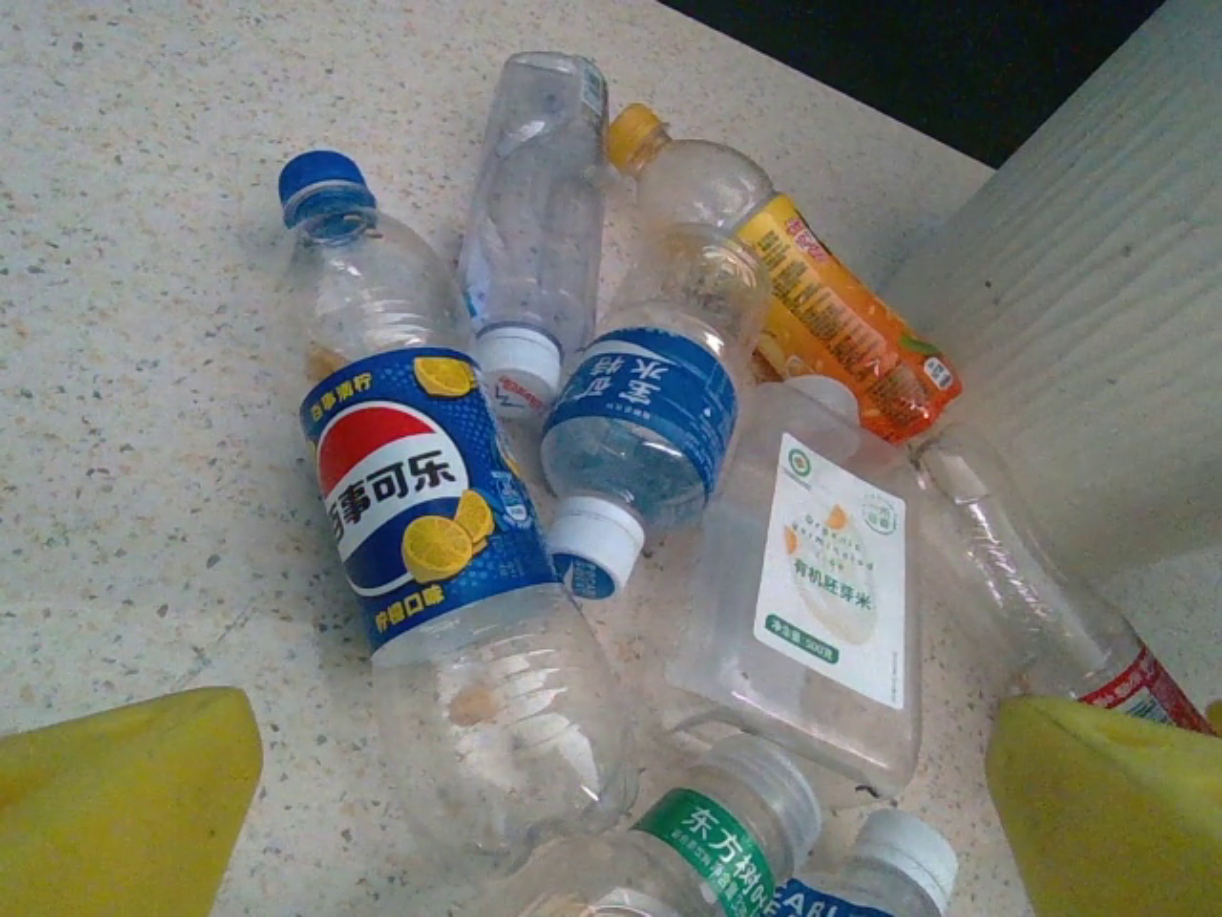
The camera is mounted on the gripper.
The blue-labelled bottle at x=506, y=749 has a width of 5.1 cm.
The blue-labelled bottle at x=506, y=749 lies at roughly 18.4 cm from the camera.
